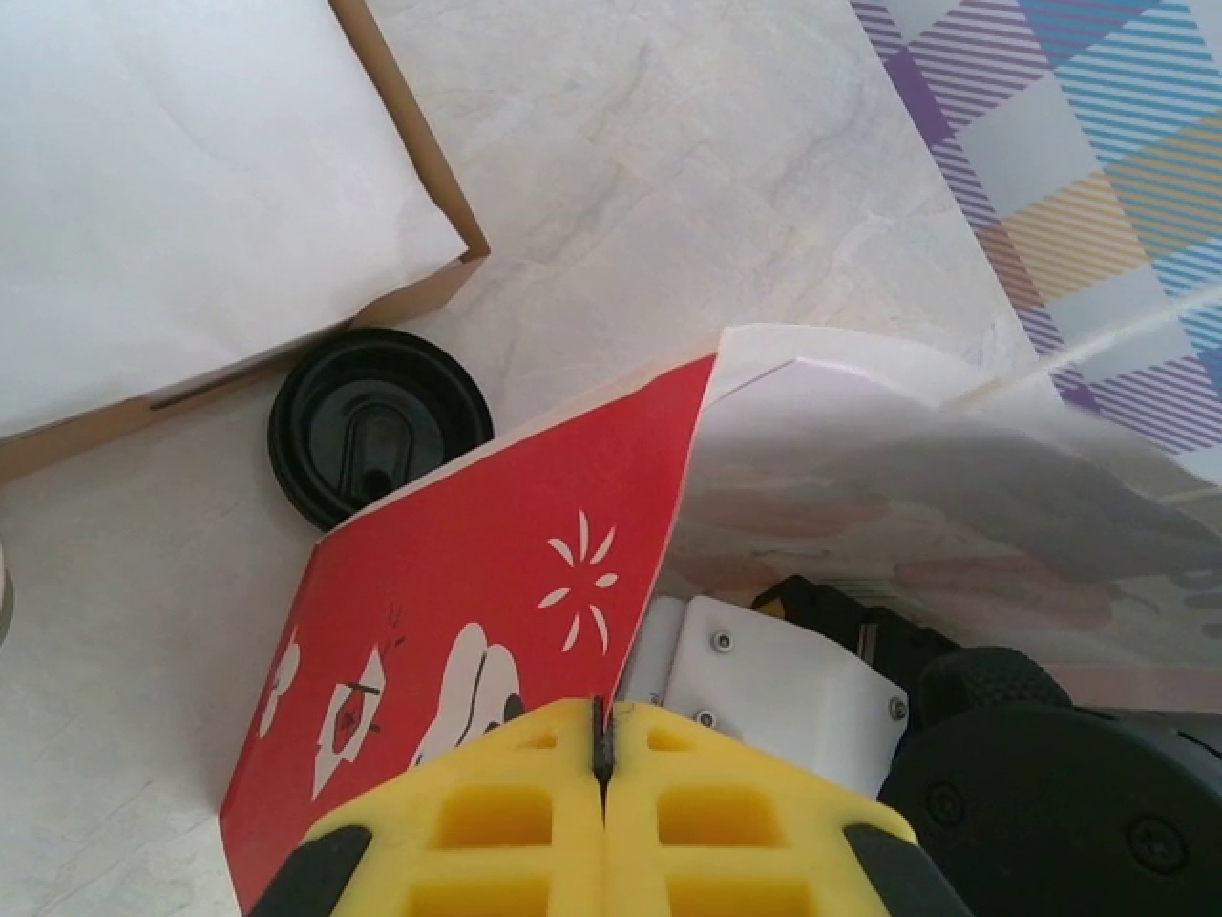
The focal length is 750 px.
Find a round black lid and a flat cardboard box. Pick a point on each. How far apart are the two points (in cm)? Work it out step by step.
Round black lid: at (379, 425), depth ≈ 31.8 cm
Flat cardboard box: at (172, 191), depth ≈ 27.3 cm
Offset in the image plane ≈ 10.5 cm
Depth offset = 31.8 - 27.3 = 4.5 cm
Straight-line distance = √(offset in the image plane² + depth offset²) = √(10.5² + 4.5²) = 11.4 cm
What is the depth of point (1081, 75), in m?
0.584
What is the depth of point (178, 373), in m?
0.262
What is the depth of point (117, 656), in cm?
27.0
